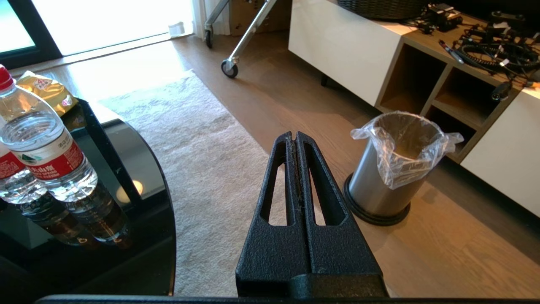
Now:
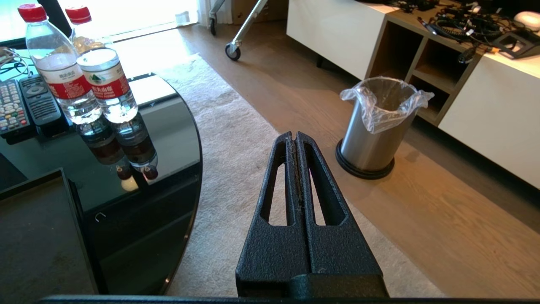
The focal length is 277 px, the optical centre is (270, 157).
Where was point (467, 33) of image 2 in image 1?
[501, 64]
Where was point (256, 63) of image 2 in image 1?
[255, 82]
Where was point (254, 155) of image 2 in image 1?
[250, 195]
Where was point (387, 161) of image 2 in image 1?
[403, 206]
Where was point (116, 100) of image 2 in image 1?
[61, 179]
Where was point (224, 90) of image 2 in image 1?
[219, 114]
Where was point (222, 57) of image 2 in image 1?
[218, 74]
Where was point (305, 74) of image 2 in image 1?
[308, 93]
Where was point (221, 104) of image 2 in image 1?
[215, 131]
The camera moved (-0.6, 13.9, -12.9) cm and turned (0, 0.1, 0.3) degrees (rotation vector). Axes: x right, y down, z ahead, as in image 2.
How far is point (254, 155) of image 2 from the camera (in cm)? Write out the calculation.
Same point in image 1: (250, 195)
Lens distortion: small
Corrected for the turn = (250, 195) rotated by (0, -0.1, -0.3) degrees = (250, 195)
Disparity in y = 195 - 155 = 40 px
Pixels from centre = 195 - 157 = 38 px
Depth = (focal length * move down - pixels from centre * move ahead) / disparity = (277 * 13.9 - 38 * (-12.9)) / 40 = (3850.3 - (-490.2)) / 40 = 4340.5 / 40 = 108.5 cm
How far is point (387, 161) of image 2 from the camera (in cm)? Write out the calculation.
Same point in image 1: (403, 206)
Lens distortion: small
Corrected for the turn = (403, 206) rotated by (0, -0.1, -0.3) degrees = (403, 205)
Disparity in y = 205 - 161 = 44 px
Pixels from centre = 205 - 157 = 48 px
Depth = (focal length * move down - pixels from centre * move ahead) / disparity = (277 * 13.9 - 48 * (-12.9)) / 44 = (3850.3 - (-619.2)) / 44 = 4469.5 / 44 = 101.6 cm
